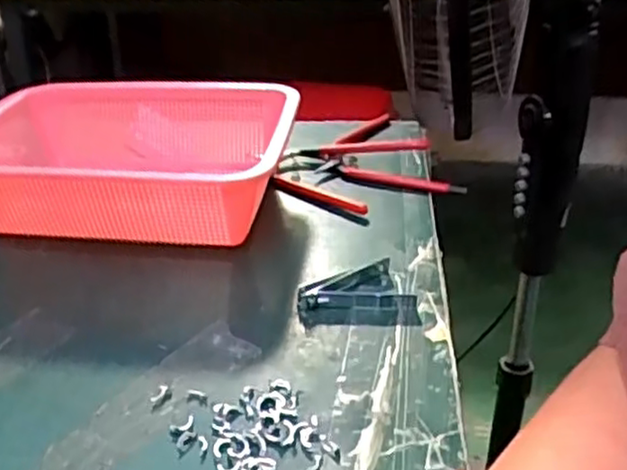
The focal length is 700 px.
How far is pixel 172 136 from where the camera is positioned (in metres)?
0.623

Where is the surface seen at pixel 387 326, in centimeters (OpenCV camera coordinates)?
(4.6, 5.8, 44.4)

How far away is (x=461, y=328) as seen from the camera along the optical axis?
1.672 meters

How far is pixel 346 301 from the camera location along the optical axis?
457 mm

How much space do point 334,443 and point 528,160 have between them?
1.689 feet

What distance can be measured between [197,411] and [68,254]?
20.9cm

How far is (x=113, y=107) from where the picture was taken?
0.615 m

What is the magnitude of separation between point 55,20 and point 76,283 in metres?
1.338

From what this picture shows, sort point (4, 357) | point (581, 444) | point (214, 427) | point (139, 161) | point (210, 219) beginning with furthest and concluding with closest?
point (139, 161) > point (210, 219) > point (4, 357) > point (214, 427) > point (581, 444)

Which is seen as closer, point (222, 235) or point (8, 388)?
point (8, 388)

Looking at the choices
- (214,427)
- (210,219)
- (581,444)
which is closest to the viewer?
(581,444)

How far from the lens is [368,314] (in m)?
0.457

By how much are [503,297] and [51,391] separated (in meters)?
1.463

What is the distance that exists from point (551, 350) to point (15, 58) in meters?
1.488

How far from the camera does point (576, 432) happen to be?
0.279 m

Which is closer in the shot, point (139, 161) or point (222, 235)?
point (222, 235)

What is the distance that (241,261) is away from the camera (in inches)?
20.53

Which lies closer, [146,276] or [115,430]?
[115,430]

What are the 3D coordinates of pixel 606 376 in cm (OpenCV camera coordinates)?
(12.4, 6.0, 30.9)

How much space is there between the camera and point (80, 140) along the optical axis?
63.4 cm

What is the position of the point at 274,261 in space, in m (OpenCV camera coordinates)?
(-0.029, 0.020, 0.523)

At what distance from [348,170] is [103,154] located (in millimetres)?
228

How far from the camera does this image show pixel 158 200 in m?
0.480
